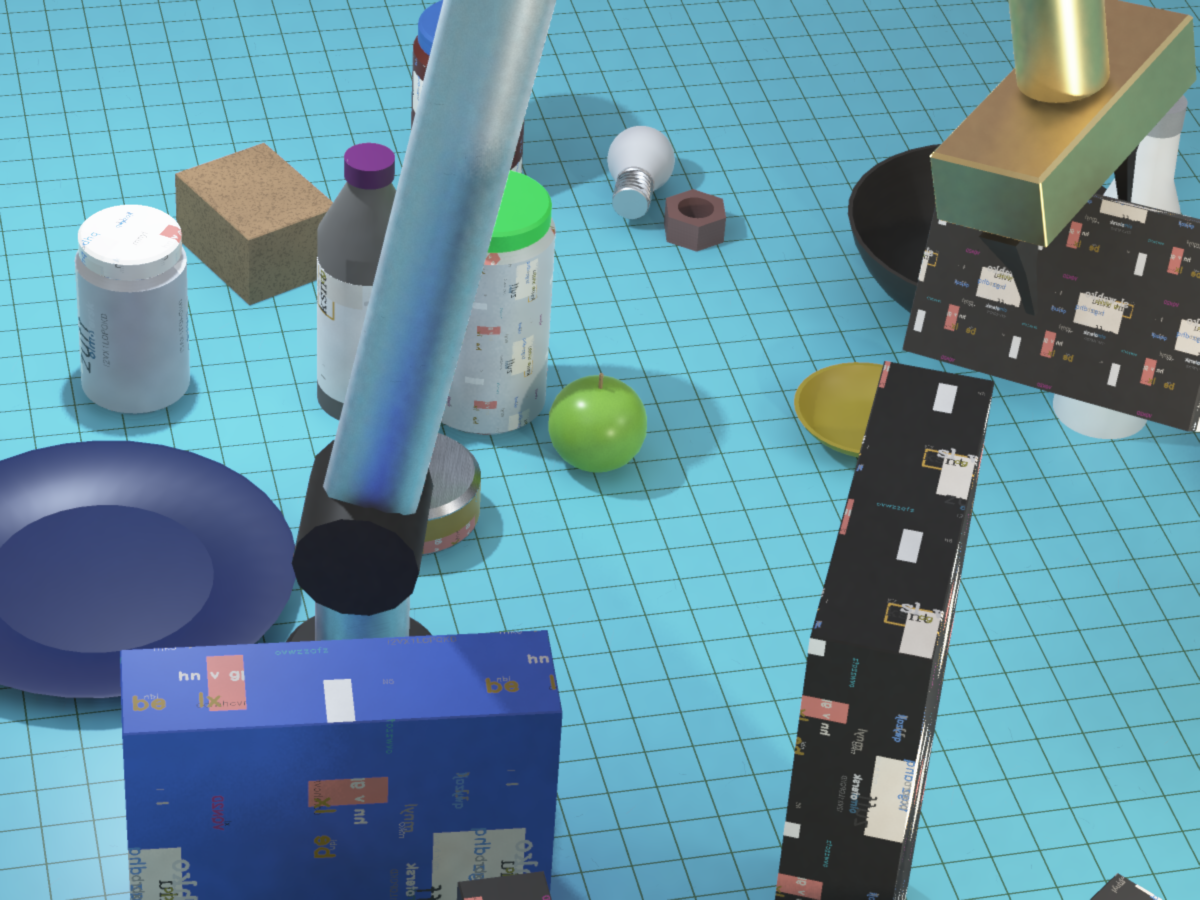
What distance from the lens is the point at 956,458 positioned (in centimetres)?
142.3

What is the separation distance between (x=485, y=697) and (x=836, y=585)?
25.1 cm

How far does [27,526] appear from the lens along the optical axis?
1856 millimetres

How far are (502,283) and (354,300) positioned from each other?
0.091 meters

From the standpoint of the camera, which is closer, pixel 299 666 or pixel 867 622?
pixel 867 622

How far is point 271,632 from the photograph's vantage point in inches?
71.01

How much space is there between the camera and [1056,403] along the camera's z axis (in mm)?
2001

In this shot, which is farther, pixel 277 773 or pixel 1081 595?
pixel 1081 595

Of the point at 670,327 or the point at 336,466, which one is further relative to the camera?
the point at 670,327

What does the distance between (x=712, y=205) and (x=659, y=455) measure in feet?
0.814

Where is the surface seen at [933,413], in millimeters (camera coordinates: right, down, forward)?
(152, -17, 1447)

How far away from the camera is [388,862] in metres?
1.582

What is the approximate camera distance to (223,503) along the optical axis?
187.2cm

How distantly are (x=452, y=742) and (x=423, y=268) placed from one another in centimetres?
23.0

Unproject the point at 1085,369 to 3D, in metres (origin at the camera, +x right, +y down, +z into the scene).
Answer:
(0.235, -0.039, 1.543)

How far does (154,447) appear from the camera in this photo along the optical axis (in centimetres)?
190.3

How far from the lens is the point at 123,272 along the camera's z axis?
1.878 metres

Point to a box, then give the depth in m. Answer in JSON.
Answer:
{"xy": [251, 221], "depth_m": 2.026}
